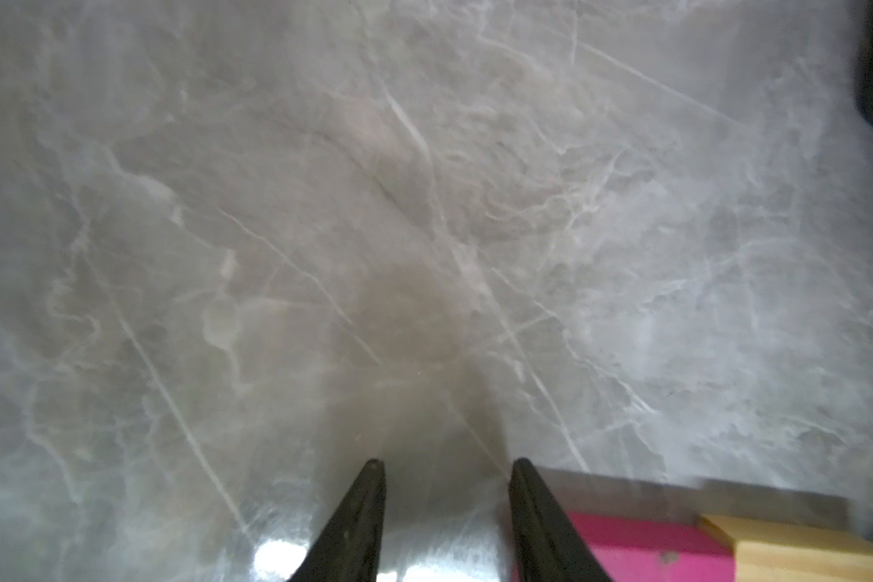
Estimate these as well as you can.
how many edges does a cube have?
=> 12 edges
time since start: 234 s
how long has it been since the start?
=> 234 s
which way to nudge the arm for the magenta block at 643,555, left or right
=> With the gripper as reference, the magenta block at 643,555 sits to the right.
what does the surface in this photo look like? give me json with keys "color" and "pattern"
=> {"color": "grey", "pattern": "marble with white veins"}
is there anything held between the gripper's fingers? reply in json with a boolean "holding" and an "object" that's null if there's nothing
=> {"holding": false, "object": null}
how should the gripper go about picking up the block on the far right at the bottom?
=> move right, then grip its sides gently
